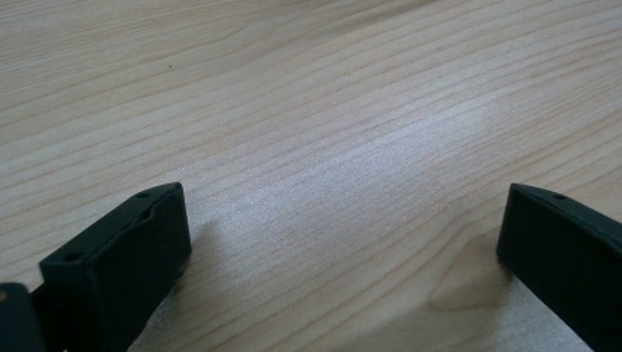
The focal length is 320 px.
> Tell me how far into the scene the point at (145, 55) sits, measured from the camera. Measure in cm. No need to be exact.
13
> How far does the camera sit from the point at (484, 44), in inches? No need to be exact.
5
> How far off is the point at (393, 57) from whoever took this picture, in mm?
134
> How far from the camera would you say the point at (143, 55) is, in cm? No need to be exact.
13
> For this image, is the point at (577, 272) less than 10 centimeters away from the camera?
yep
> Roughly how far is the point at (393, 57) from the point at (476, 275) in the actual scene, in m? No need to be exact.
0.09
